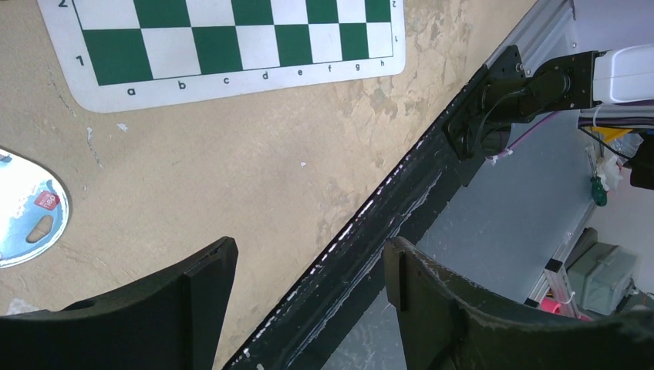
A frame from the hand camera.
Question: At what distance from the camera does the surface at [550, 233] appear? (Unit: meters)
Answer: 0.728 m

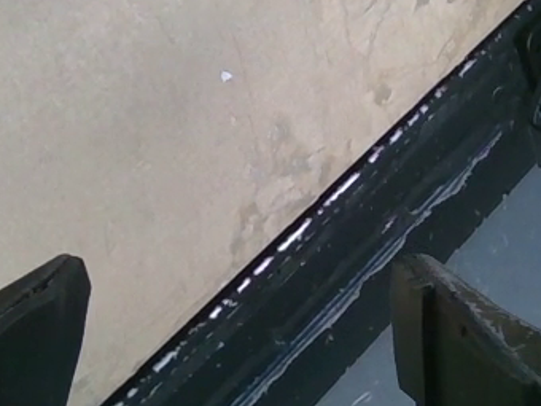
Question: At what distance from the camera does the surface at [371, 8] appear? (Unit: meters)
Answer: 0.365 m

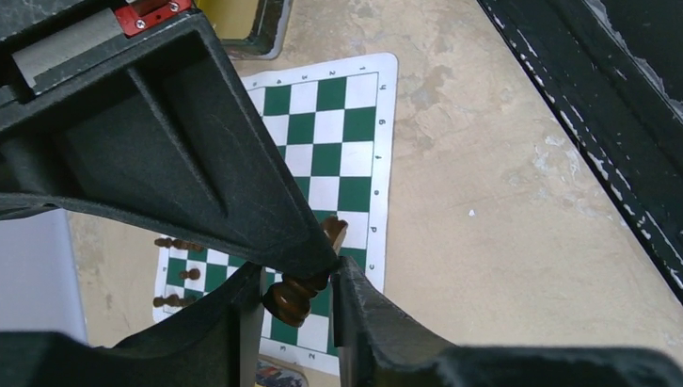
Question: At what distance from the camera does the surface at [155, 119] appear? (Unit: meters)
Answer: 0.115 m

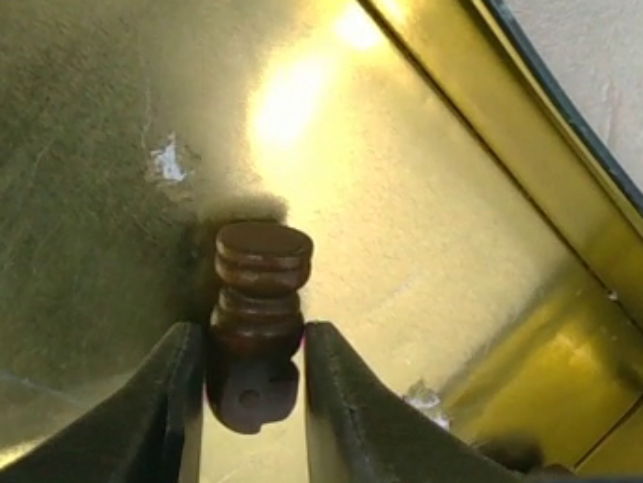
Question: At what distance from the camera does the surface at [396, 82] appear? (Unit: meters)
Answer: 0.152 m

